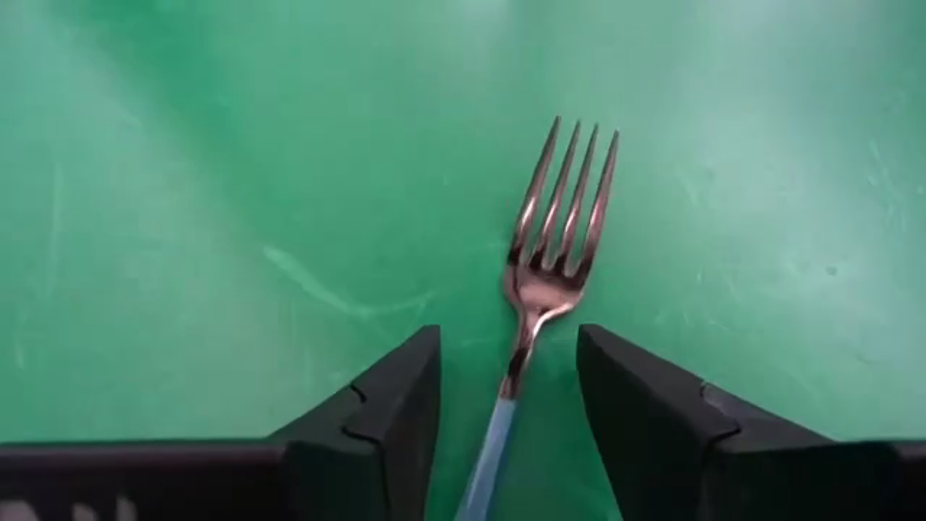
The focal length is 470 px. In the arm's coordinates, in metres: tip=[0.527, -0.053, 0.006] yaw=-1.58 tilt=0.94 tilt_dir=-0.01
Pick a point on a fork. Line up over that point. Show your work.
Fork: pixel (544, 280)
Where the gripper would land: (511, 346)
Gap right in the picture ≈ 0.009 m
Gap up in the picture ≈ 0.017 m
Picture right, in the arm's axes = (cos(yaw), sin(yaw)) = (cos(-1.58), sin(-1.58)) = (-0.009, -1.000)
Picture up, in the arm's axes = (-sin(yaw), cos(yaw)) = (1.000, -0.009)
Move = gap right × picture right + gap up × picture up = 0.009 × (-0.009, -1.000) + 0.017 × (1.000, -0.009) = (0.017, -0.009) m
New position = tip + move = (0.527, -0.053) + (0.017, -0.009) = (0.544, -0.062) m
Distance to move = √(0.017² + (-0.009)²) = 0.019 m
Lined up before moving (within 0.02 m)? 0.019 < 0.02, so yes
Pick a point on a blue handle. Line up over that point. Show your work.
Blue handle: pixel (478, 498)
Where the gripper would land: (511, 346)
Gap right in the picture ≈ -0.009 m
Gap up in the picture ≈ -0.032 m
Picture right, in the arm's axes = (cos(yaw), sin(yaw)) = (cos(-1.58), sin(-1.58)) = (-0.009, -1.000)
Picture up, in the arm's axes = (-sin(yaw), cos(yaw)) = (1.000, -0.009)
Move = gap right × picture right + gap up × picture up = -0.009 × (-0.009, -1.000) + (-0.032) × (1.000, -0.009) = (-0.032, 0.009) m
New position = tip + move = (0.527, -0.053) + (-0.032, 0.009) = (0.495, -0.044) m
Distance to move = √((-0.032)² + 0.009²) = 0.033 m
Lined up before moving (within 0.02 m)? 0.033 ≥ 0.02, so no
